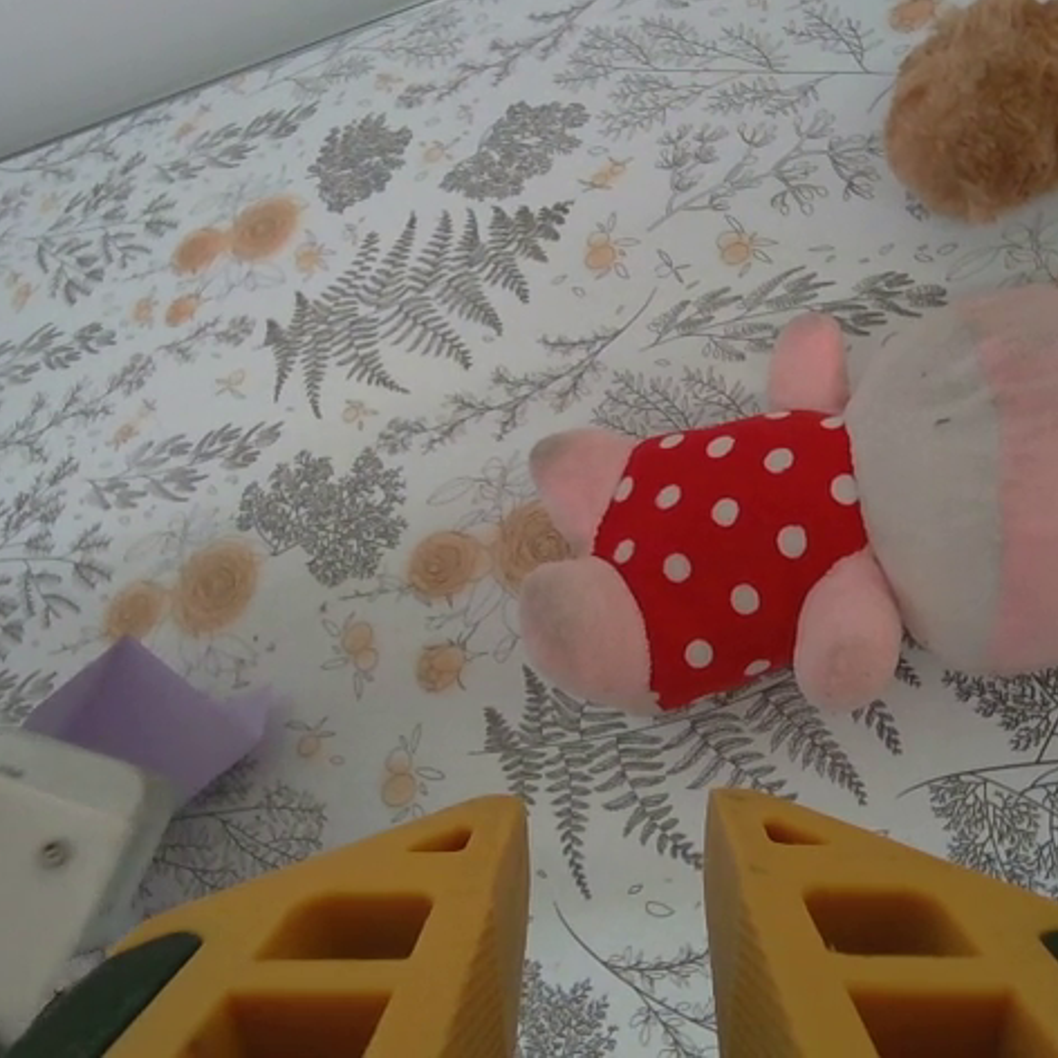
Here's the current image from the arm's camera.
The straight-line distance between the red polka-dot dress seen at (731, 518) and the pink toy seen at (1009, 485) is three inches.
